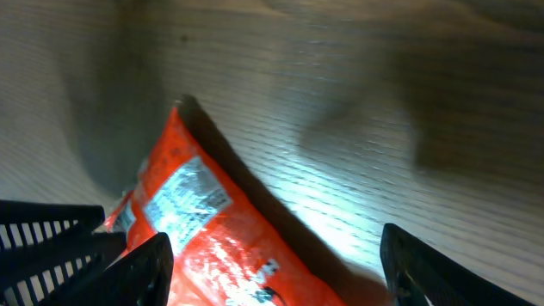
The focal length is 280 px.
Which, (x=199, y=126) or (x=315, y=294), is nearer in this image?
(x=315, y=294)

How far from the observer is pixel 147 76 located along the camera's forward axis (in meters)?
0.172

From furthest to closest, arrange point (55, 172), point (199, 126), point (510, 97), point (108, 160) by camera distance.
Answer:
point (55, 172), point (108, 160), point (199, 126), point (510, 97)

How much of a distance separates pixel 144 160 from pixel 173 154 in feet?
0.151

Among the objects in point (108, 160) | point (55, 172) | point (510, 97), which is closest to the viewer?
point (510, 97)

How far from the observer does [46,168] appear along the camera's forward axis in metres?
0.243

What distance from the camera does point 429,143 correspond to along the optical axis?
0.114 m

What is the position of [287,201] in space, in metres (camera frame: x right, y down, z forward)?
(0.008, 0.026, 0.147)

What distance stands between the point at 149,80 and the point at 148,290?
0.131 m

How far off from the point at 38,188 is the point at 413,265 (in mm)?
313

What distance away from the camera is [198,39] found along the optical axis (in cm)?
15.1

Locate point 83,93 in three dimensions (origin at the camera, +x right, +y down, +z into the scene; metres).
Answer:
(-0.138, -0.044, 0.202)

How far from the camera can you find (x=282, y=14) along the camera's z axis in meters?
0.129

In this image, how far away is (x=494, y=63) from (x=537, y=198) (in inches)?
2.06

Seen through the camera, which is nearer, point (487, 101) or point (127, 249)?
point (487, 101)

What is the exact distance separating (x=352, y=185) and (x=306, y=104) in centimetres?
4.4

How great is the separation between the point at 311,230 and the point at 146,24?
15.2cm

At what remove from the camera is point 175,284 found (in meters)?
0.152

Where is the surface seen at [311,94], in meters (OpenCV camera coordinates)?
(0.018, -0.028, 0.131)

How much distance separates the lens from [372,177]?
126 millimetres

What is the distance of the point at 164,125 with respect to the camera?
6.82 inches

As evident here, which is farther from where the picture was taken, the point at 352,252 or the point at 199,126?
the point at 199,126

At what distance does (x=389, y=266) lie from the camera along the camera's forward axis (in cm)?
9.0
